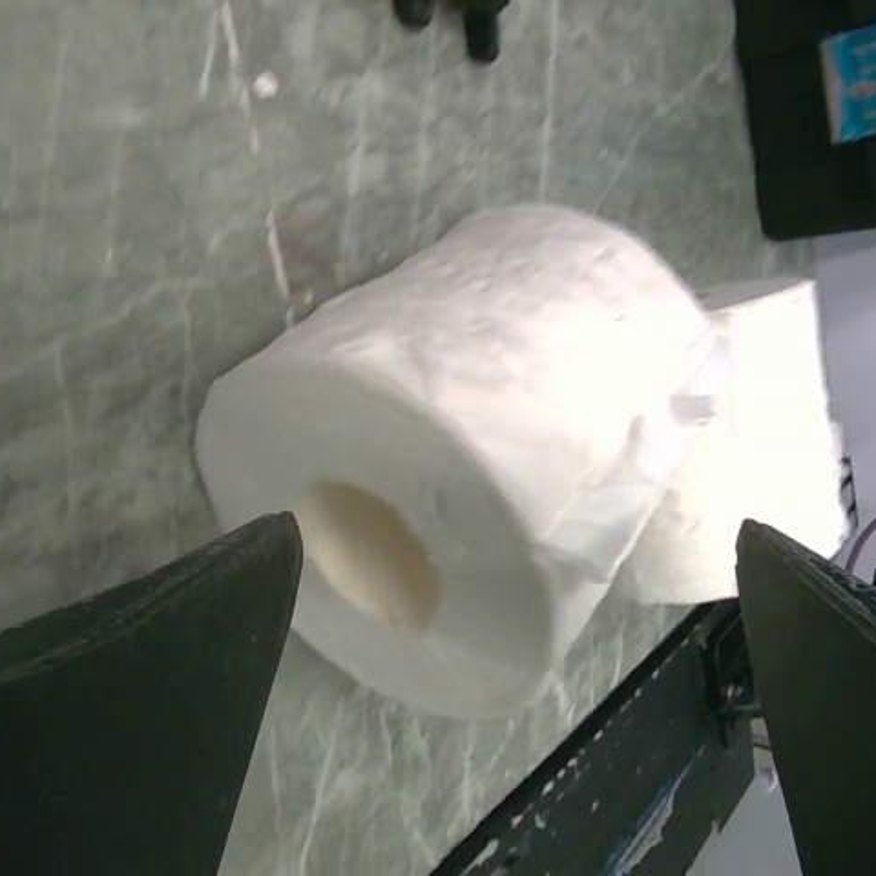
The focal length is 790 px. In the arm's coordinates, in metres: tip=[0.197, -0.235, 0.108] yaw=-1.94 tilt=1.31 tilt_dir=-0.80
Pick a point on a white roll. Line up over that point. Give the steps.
White roll: pixel (466, 420)
Spot straight below the gripper: (491, 535)
Gap right in the picture ≈ -0.008 m
Gap up in the picture ≈ 0.021 m
Picture right, in the arm's axes = (cos(yaw), sin(yaw)) = (cos(-1.94), sin(-1.94)) = (-0.361, -0.933)
Picture up, in the arm's axes = (-sin(yaw), cos(yaw)) = (0.933, -0.361)
Move = gap right × picture right + gap up × picture up = -0.008 × (-0.361, -0.933) + 0.021 × (0.933, -0.361) = (0.022, 0.000) m
New position = tip + move = (0.197, -0.235) + (0.022, 0.000) = (0.219, -0.235) m
Distance to move = √(0.022² + 0.000²) = 0.022 m
Already lined up (within 0.02 m)? 0.022 ≥ 0.02, so no
